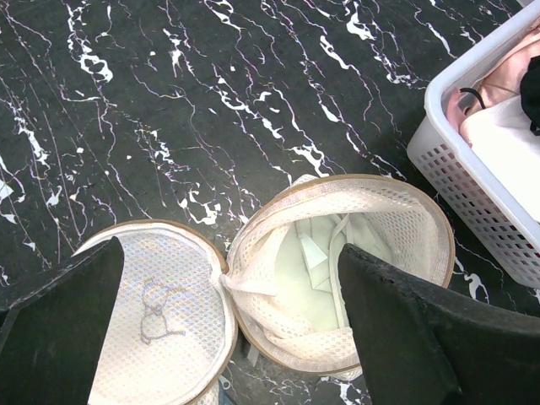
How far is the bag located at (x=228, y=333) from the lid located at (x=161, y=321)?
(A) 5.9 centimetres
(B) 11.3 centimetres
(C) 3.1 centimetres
(A)

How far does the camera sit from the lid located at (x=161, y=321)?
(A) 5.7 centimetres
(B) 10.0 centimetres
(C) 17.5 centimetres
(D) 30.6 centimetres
(D)

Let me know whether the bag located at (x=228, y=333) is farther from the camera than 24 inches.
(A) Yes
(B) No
(B)

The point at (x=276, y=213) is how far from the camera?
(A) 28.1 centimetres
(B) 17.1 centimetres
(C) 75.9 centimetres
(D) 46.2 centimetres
(A)

